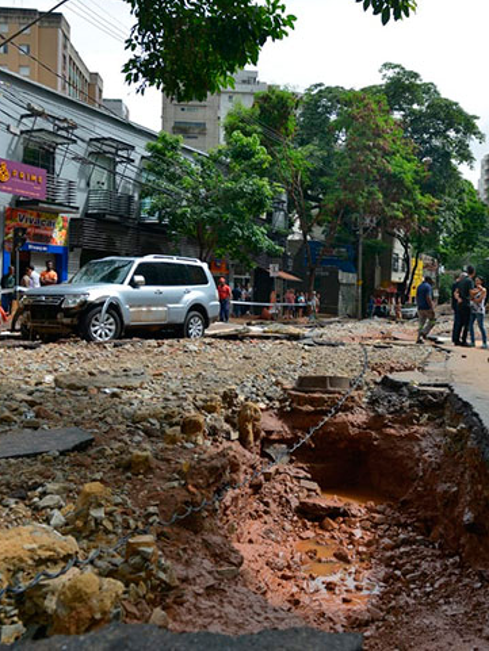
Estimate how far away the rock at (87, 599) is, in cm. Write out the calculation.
Edge pixels: (51, 601), (120, 601)
Physical span ≈ 23.2 cm
Apparent span = 120 - 51 = 69 px
Focal length ≈ 610 px
Distance from the camera = focal length · physical span / apparent span = 610 · 23.2 / 69 = 205.1 cm
